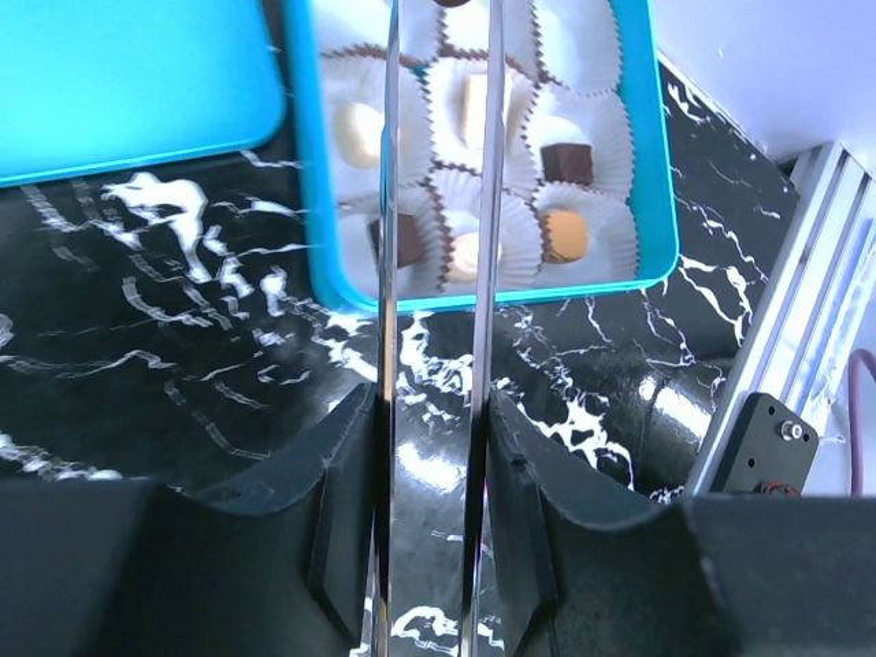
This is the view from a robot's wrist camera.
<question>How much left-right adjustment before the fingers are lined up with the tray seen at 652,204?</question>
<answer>My estimate is 119 mm to the right.</answer>
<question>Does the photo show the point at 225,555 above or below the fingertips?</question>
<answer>The point at 225,555 appears below the fingertips in the photo.</answer>
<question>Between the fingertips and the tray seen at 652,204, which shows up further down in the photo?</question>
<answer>The fingertips are further down in the photo.</answer>
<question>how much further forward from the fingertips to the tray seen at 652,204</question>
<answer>165 mm or so.</answer>
